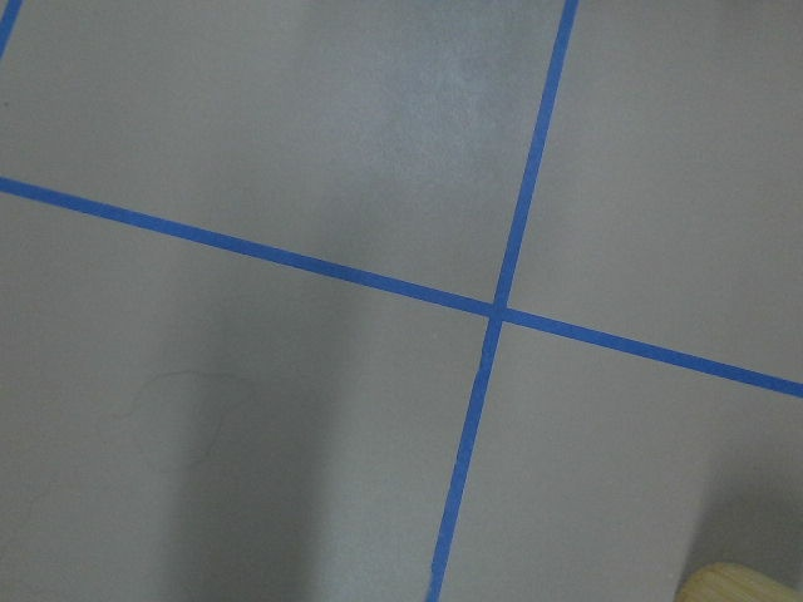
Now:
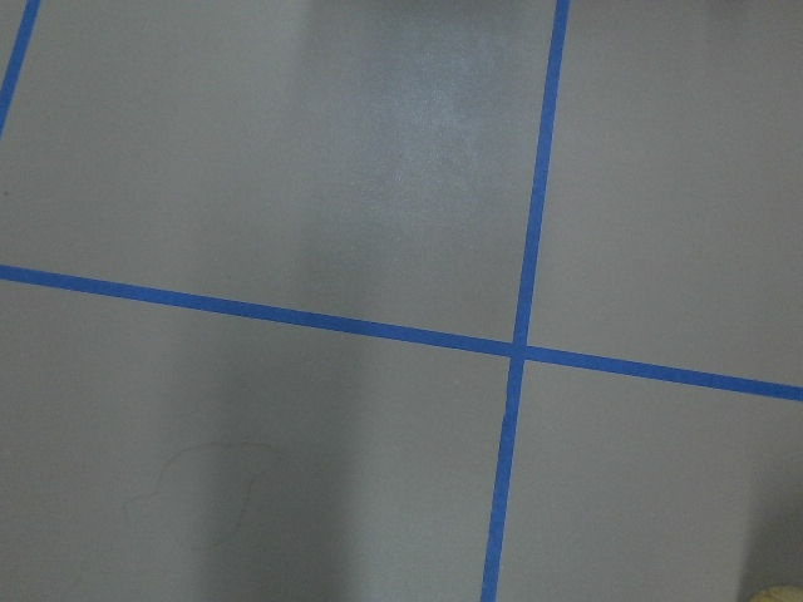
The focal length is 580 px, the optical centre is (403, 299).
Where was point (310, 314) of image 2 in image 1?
[298, 255]
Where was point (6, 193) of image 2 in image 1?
[7, 106]
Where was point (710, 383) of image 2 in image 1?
[680, 361]
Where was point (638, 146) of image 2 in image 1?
[637, 123]
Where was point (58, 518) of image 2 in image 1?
[33, 428]
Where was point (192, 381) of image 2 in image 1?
[176, 309]
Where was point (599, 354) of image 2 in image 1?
[575, 323]
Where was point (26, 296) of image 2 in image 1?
[19, 210]
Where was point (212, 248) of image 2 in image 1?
[207, 181]
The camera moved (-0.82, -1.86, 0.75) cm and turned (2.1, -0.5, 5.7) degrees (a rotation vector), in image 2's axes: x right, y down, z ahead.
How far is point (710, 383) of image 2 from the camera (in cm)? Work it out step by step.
In image 1: (680, 361)
Lens distortion: small
With the camera's turn undone = (680, 361) rotated by (-2.1, 0.5, -5.7) degrees = (693, 355)
Disparity in y = 355 − 383 = -28 px
Pixels from centre = 355 − 299 = 56 px
Depth = (focal length × move down − pixels from centre × move ahead) ÷ disparity = (580 × (-1.86) − 56 × 0.75) ÷ (-28) = (-1078.8 − 42) ÷ (-28) = -1120.8 ÷ (-28) = 40.0 cm
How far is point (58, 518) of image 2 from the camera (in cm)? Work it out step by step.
In image 1: (33, 428)
Lens distortion: small
With the camera's turn undone = (33, 428) rotated by (-2.1, 0.5, -5.7) degrees = (52, 486)
Disparity in y = 486 − 518 = -32 px
Pixels from centre = 486 − 299 = 187 px
Depth = (focal length × move down − pixels from centre × move ahead) ÷ disparity = (580 × (-1.86) − 187 × 0.75) ÷ (-32) = (-1078.8 − 140.25) ÷ (-32) = -1219.05 ÷ (-32) = 38.1 cm
